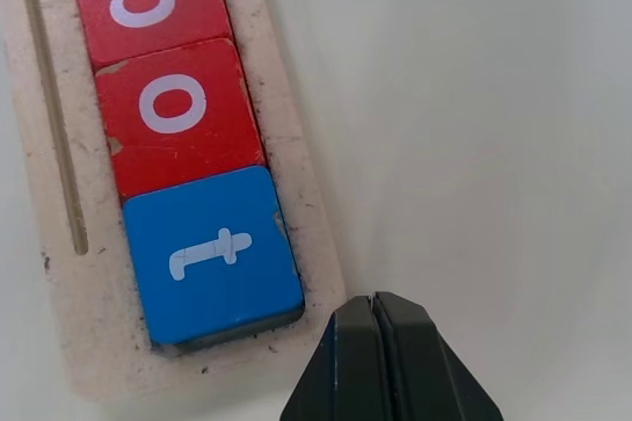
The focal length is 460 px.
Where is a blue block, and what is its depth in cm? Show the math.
Location: (215, 269)
Edges: (137, 276), (288, 241)
Size in the image = sqrt((288 - 137)**2 + (276 - 241)**2) = 155 px
Real size ~ 3.2 cm
Distance = focal length * real size / size in the image = 460 * 3.2 / 155 = 9.5 cm
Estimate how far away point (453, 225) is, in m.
0.114
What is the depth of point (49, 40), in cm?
10.5
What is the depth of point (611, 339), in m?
0.112
